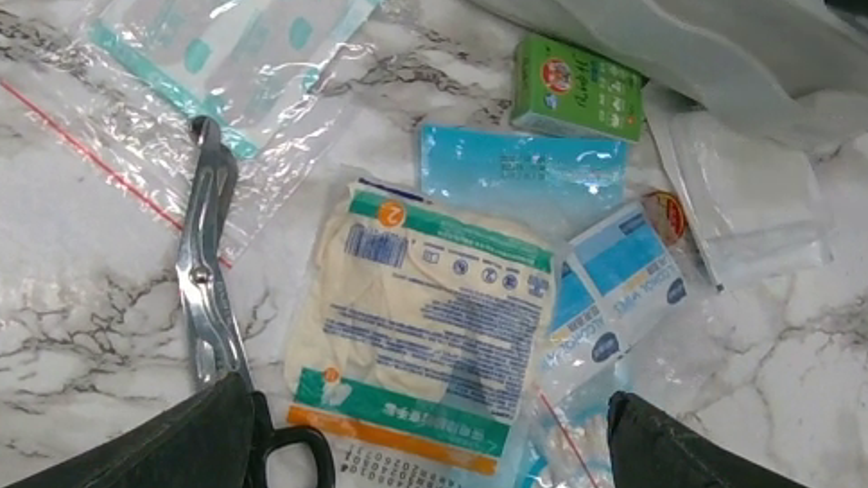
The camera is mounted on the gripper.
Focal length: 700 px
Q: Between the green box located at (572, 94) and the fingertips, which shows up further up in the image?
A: The green box located at (572, 94).
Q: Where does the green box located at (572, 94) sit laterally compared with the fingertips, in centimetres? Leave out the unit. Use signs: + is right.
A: 5.7
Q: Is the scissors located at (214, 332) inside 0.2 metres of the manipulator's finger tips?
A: Yes.
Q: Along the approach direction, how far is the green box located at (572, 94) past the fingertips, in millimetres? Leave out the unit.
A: 179
